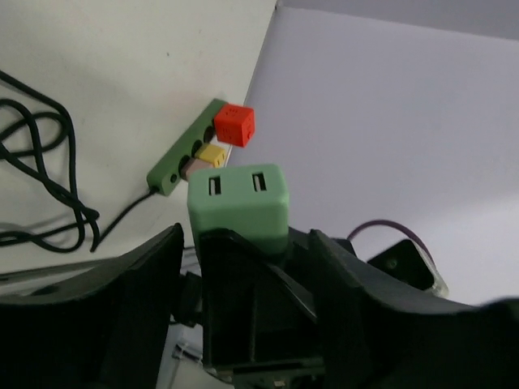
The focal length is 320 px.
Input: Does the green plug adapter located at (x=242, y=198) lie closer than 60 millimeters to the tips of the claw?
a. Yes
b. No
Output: a
